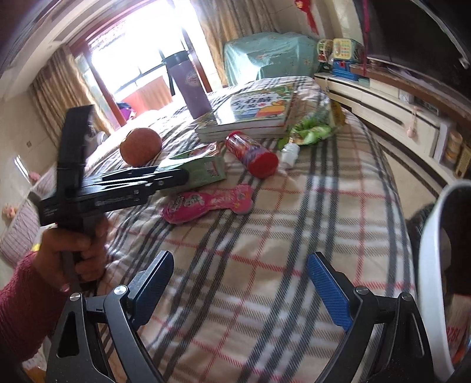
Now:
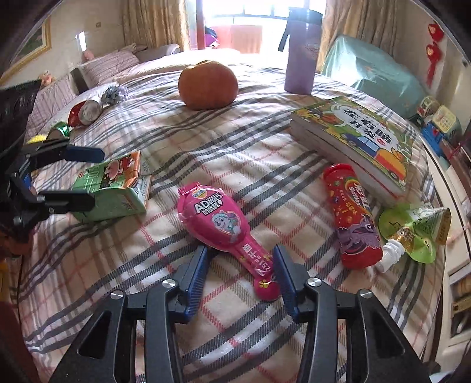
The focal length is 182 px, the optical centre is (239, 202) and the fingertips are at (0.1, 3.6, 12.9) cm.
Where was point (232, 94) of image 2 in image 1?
[158, 143]
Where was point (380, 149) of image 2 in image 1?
[260, 109]
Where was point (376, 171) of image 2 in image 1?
[259, 122]
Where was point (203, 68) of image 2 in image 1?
[131, 137]
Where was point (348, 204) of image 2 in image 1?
[239, 147]
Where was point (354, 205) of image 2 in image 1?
[242, 145]
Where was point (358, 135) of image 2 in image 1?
[242, 112]
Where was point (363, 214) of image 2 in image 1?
[251, 145]
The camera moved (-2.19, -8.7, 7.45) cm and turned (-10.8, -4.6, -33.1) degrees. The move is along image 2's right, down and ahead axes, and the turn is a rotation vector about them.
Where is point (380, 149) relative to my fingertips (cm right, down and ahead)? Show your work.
Match in image 1: (260, 109)
Lens distortion: too large to triangulate
Estimated depth: about 16.3 cm
Right of the camera: about 17.0 cm
Down from the camera: about -6.4 cm
Offset = (right, down, depth) - fingertips = (17.0, -6.4, 16.3) - (0.1, 3.6, 12.9) = (16.9, -10.0, 3.4) cm
Between the fingers? no
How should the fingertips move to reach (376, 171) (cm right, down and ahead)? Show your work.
Match in image 1: (259, 122)
Lens distortion: noticeable, but triangulation still works here
Corrected for the turn = (259, 122) rotated by (10.8, 4.6, 33.1) degrees = (332, 109)
Parallax in y = 109 - 171 = -62 px
Pixels from centre = 109 - 202 = -93 px
Depth = (focal length * move down - pixels from centre * move ahead) / parallax = (182 * (-8.7) - (-93) * 7.45) / (-62) = (-1583.4 - (-692.85)) / (-62) = -890.55 / (-62) = 14.4 cm
Right of the camera: about 14.0 cm
Down from the camera: about -3.1 cm
Offset = (right, down, depth) - fingertips = (14.0, -3.1, 14.4) - (0.1, 3.6, 12.9) = (13.9, -6.7, 1.5) cm
Between the fingers? no
